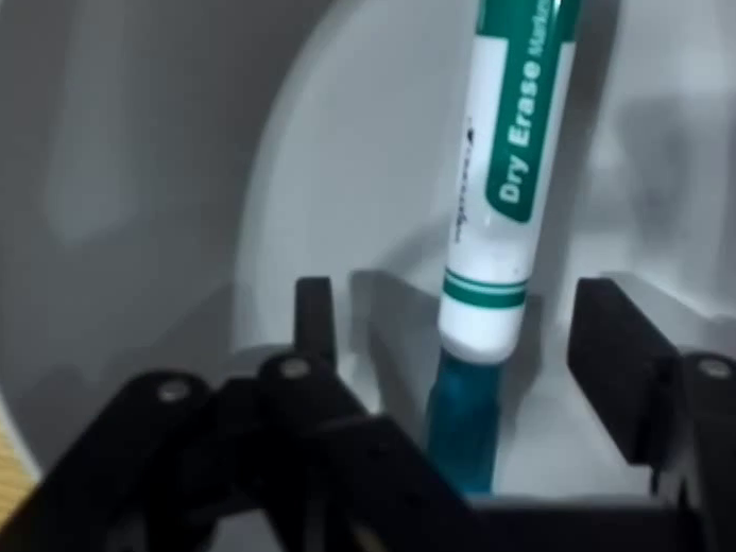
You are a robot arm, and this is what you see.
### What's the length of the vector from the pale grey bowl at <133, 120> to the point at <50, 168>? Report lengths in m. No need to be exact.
Just about 0.02 m.

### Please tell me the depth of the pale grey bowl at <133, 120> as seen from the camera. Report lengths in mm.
Close to 141 mm.

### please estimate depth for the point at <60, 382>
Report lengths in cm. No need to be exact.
Looks like 13 cm.

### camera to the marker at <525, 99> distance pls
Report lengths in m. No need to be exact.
Roughly 0.14 m from the viewpoint.

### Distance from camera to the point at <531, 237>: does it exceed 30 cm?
Nope.

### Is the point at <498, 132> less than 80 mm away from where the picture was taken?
Nope.

